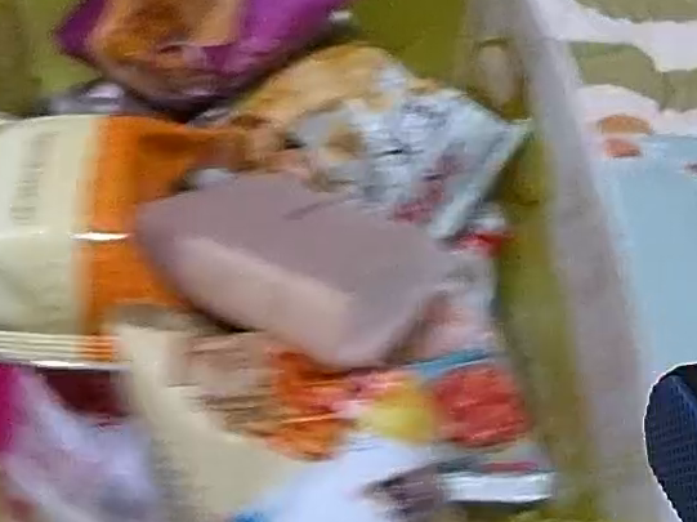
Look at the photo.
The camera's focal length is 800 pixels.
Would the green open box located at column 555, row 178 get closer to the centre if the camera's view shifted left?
no
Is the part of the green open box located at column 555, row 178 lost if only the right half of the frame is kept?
no
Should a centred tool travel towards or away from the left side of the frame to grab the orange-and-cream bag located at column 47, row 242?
towards
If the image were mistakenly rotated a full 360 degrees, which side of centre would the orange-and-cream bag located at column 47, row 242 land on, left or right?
left
